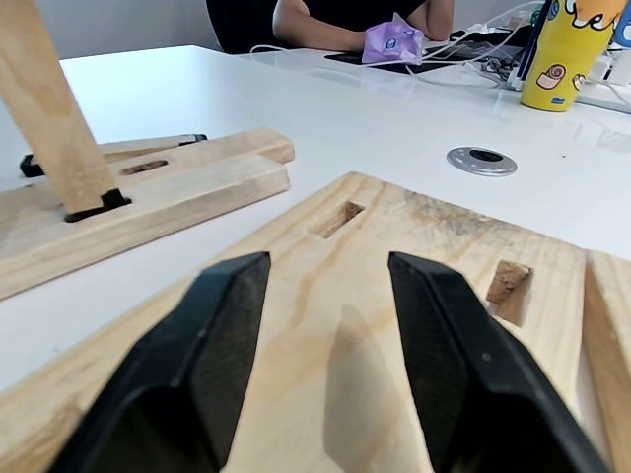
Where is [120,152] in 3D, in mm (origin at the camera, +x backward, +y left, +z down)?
(-244, 162, -81)

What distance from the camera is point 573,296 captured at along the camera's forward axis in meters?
0.119

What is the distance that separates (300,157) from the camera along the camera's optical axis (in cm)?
26.8

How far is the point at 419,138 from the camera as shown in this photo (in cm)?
31.5

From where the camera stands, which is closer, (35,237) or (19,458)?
(19,458)

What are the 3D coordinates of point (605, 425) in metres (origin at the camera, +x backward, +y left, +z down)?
(-0.098, -0.096, 0.059)

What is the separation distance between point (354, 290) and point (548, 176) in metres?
0.237

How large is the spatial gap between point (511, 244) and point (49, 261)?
0.219 metres

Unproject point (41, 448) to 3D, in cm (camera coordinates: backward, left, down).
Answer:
(-7.5, 7.2, 5.1)

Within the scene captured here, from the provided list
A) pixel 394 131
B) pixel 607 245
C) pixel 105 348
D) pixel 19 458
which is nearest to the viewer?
pixel 19 458

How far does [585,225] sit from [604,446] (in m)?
0.155

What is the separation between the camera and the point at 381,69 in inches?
24.86

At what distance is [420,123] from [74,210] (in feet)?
1.112

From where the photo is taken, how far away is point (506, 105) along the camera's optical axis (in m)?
0.433

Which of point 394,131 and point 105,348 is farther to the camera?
point 394,131

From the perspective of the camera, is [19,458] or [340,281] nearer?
[19,458]

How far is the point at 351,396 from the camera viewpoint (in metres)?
0.086

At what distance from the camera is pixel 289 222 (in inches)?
5.99

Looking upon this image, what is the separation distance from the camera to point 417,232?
0.488 feet

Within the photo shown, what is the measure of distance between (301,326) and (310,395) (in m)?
0.024

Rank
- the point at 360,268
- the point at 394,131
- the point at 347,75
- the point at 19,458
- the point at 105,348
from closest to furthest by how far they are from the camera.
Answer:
the point at 19,458 → the point at 105,348 → the point at 360,268 → the point at 394,131 → the point at 347,75

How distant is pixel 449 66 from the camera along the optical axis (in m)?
0.685
